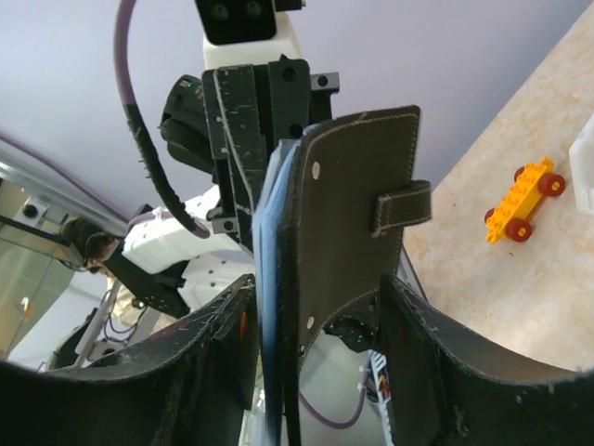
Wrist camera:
Distance between the point at (87, 108) and the point at (311, 89) please
(Unit: centimeters) It's about 61.2 centimetres.
Please tell me the depth of the point at (87, 108) as seen from the camera. (Unit: centimeters) I'd estimate 71.4 centimetres.
closer to camera: the point at (311, 89) or the point at (342, 383)? Pretty sure it's the point at (311, 89).
